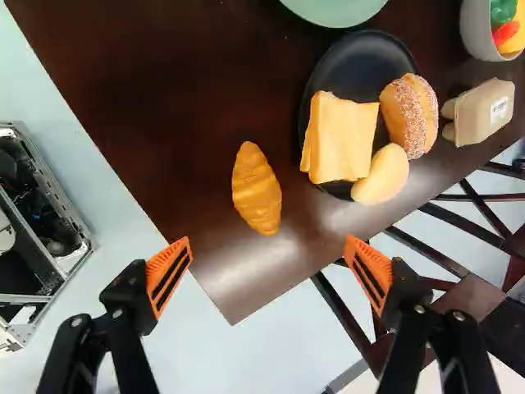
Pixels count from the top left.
1. Give me the width of the croissant at (256, 189), please. [metres]
0.067
2. How much distance separates the camera from the black plate at (353, 61)? [metres]
0.283
3. How big is the croissant at (256, 189) along its longest side? [metres]
0.121
